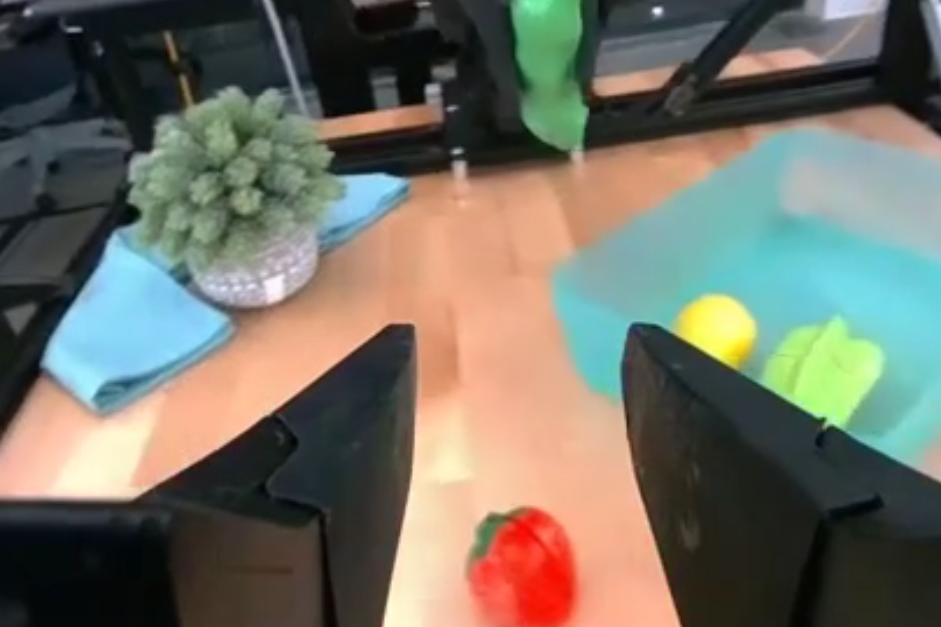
Input: What is the forward (approach-axis) distance from the jaw tips to the yellow lemon? Round it. Reply in plain English.
Output: Estimated 0.27 meters.
Input: Where does the yellow lemon sit laterally compared with the fingertips? Round it. Reply in plain English.
Output: Something like 0.13 meters right.
